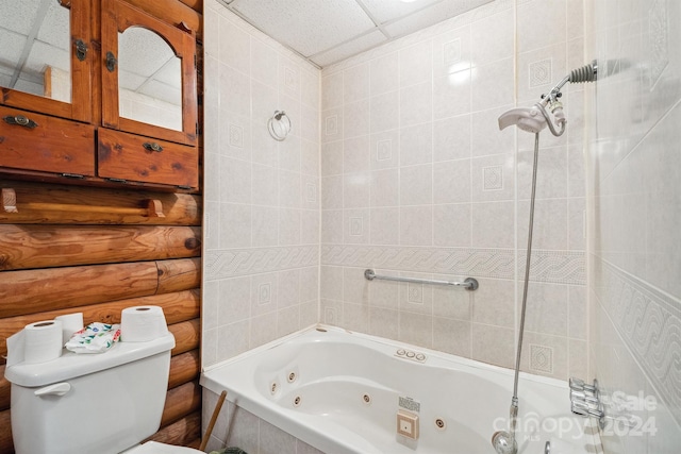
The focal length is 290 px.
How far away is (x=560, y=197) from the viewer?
138 centimetres

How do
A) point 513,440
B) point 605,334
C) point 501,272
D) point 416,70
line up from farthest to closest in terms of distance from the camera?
point 416,70 > point 501,272 > point 513,440 > point 605,334

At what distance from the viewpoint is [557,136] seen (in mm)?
1277

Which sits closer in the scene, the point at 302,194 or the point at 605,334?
the point at 605,334

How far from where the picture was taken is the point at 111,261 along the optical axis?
1185 millimetres

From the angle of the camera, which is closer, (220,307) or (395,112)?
(220,307)

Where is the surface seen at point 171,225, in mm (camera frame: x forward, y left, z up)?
(1387, 795, 5)

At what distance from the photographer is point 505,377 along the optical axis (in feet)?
4.68

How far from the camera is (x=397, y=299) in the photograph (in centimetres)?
184

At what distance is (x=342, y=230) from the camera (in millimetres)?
2078

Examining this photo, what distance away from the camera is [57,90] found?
980 millimetres

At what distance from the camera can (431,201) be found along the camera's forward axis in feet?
5.64

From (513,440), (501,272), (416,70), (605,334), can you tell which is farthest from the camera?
(416,70)

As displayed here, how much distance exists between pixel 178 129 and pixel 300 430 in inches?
52.1

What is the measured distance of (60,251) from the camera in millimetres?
1054

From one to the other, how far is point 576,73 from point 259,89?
1536mm

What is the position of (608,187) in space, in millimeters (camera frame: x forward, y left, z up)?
(823, -749, 110)

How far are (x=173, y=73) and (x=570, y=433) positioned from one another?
2139mm

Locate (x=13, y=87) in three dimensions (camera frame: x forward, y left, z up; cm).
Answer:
(89, 99, 42)

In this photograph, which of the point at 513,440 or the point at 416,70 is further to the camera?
the point at 416,70

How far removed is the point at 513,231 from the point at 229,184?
1.49 meters

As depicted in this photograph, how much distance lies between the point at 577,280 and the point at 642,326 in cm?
105

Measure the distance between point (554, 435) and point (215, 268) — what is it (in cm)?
161
